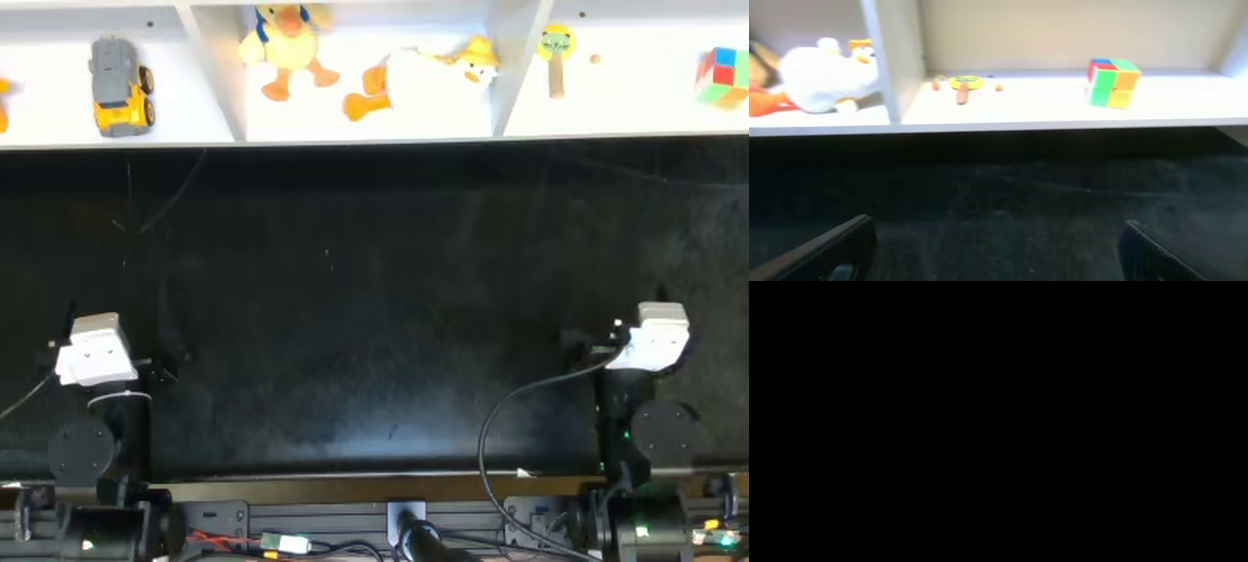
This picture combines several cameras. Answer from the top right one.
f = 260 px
On the wrist cam picture, the white duck plush at (823,74) is away from where the fingers aim, vertically, by 1.0 centimeters up.
From the hand's current position, the small yellow rattle at (964,84) is to the left.
In the gripper's forward direction, the gap from the tips to the white duck plush at (823,74) measures 19.5 centimeters.
